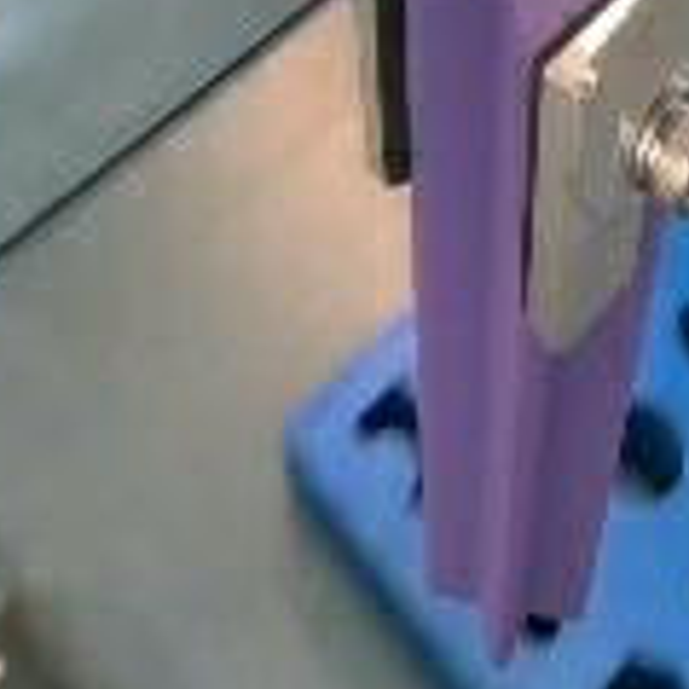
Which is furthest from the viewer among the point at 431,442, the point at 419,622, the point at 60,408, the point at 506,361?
the point at 60,408

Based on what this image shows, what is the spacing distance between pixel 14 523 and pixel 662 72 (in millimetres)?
435

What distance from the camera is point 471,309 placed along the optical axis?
0.163 m

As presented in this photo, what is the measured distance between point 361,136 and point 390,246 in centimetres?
7.1

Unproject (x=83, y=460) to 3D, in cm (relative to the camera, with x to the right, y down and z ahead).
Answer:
(-13.4, 4.6, 49.0)

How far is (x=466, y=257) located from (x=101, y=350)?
15.58 inches

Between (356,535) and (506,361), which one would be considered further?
(356,535)

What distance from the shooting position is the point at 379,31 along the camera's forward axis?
0.449ft

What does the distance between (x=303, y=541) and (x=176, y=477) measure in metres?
0.073

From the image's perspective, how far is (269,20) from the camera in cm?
62.5

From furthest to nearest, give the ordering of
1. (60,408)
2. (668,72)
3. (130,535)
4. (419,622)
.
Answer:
(60,408), (130,535), (419,622), (668,72)

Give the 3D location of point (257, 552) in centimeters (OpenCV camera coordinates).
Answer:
(-4.2, 7.8, 45.8)

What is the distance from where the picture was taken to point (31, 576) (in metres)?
0.462

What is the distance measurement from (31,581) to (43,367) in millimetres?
97

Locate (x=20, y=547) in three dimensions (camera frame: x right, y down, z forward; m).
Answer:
(-0.160, 0.076, 0.470)

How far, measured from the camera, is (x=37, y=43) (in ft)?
1.842

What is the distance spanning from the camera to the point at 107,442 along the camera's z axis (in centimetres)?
49.4

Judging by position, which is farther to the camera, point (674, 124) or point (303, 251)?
point (303, 251)

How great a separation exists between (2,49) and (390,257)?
24.3 cm

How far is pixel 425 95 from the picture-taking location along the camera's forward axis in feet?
0.459

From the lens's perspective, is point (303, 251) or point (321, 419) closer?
point (321, 419)

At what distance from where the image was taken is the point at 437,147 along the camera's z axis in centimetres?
14.5

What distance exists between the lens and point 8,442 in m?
0.498
